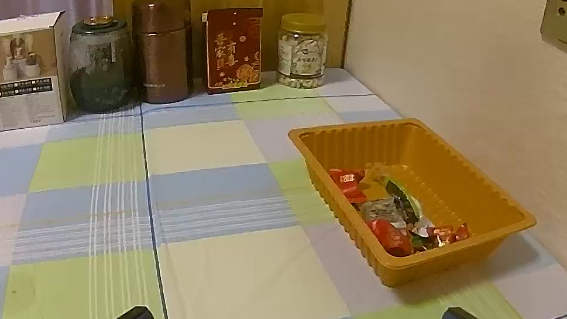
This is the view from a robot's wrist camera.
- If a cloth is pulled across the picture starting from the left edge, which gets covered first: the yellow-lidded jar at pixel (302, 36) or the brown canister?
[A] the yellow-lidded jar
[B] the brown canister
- B
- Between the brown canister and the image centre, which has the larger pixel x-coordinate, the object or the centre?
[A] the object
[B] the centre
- B
